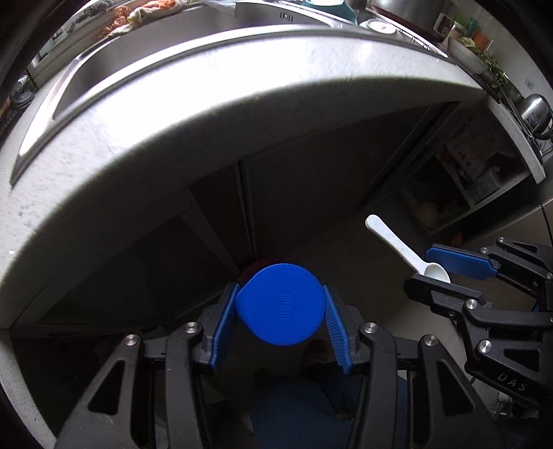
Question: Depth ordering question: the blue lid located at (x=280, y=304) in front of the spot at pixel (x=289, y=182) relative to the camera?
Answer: Yes

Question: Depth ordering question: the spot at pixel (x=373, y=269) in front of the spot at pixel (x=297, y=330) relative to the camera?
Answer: No

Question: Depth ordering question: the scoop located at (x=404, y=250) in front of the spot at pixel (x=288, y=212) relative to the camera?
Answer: Yes

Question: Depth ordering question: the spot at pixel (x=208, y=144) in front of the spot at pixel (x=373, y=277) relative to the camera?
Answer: Yes

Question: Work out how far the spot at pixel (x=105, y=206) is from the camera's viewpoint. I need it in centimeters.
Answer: 8.7 centimetres

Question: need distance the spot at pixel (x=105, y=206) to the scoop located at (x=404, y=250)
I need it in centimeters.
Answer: 17.4 centimetres

